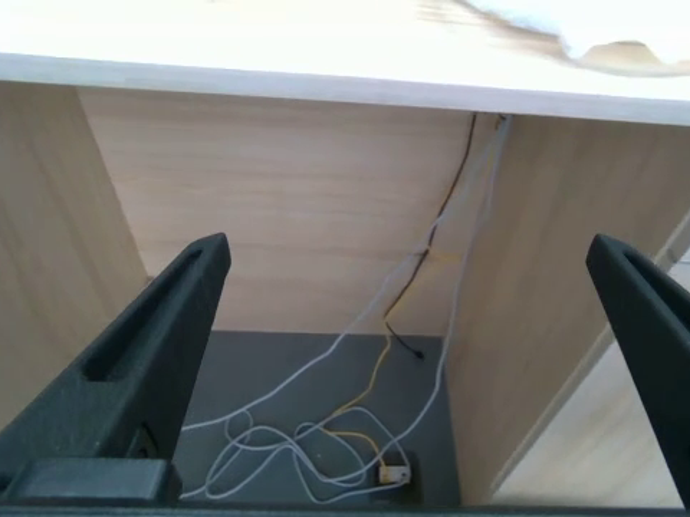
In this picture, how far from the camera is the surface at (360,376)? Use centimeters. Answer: 122.9
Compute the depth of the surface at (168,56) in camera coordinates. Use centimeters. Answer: 30.3
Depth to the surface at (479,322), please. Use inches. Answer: 38.2
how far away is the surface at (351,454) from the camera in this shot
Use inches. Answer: 43.5
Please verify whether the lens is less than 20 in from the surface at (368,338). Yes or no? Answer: no
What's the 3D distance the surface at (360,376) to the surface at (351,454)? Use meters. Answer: 0.194
